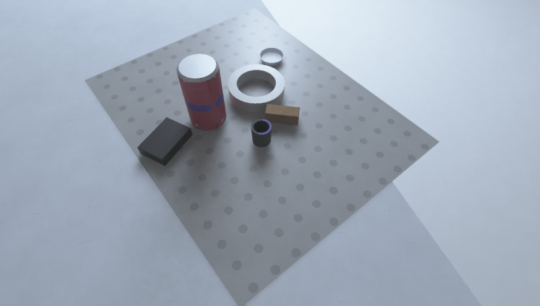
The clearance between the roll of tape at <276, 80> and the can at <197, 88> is 2.4 cm.
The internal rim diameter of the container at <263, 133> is 2.7 cm.
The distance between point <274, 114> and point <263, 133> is 6.0 cm.
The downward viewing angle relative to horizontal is 54 degrees.
